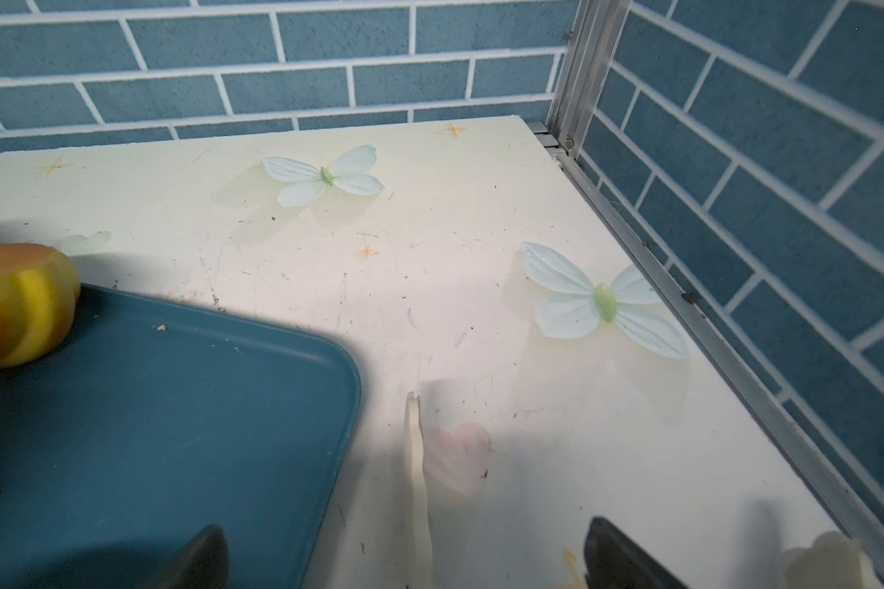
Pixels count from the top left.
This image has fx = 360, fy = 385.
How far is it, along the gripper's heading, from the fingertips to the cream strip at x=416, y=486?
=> Roughly 5.4 centimeters.
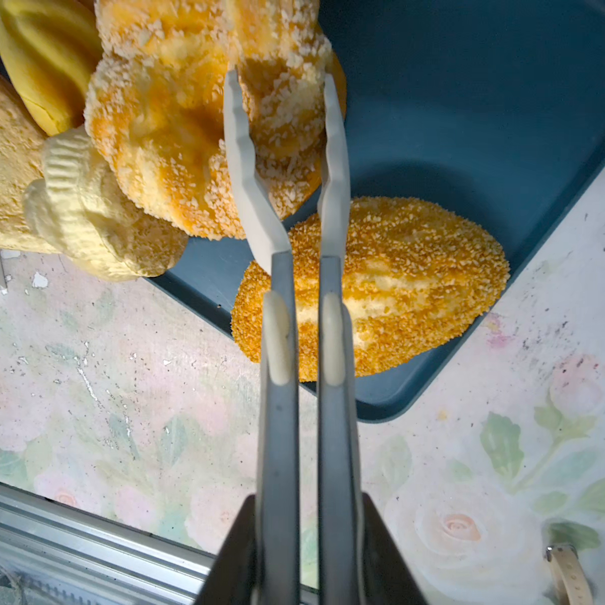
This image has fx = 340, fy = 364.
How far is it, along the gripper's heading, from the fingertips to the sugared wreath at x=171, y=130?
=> Roughly 9.4 centimeters.
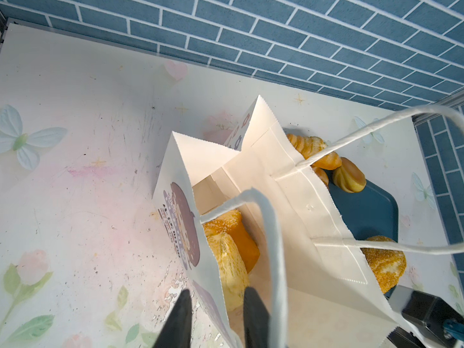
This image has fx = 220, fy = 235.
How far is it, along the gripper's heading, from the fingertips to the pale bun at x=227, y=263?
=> Roughly 11.9 centimeters.
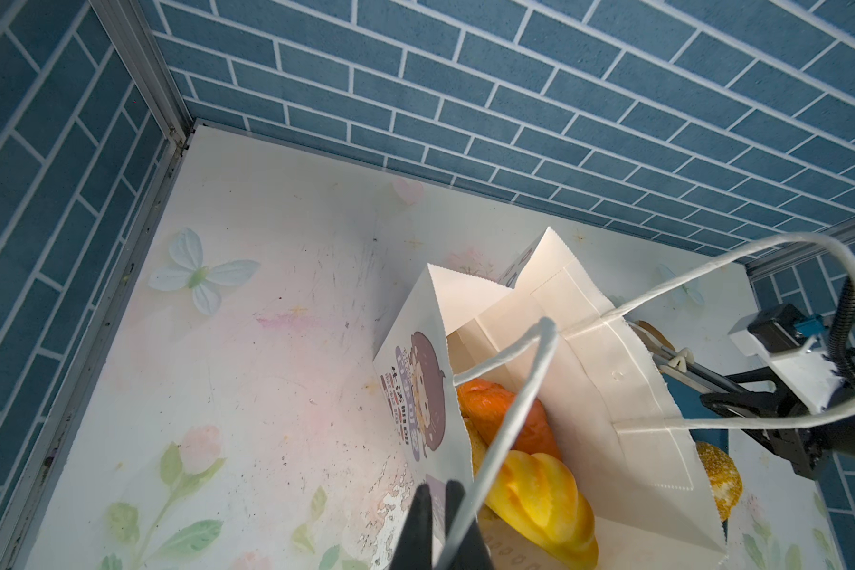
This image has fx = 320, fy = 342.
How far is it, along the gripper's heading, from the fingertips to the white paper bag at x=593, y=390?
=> Roughly 11.0 centimeters.
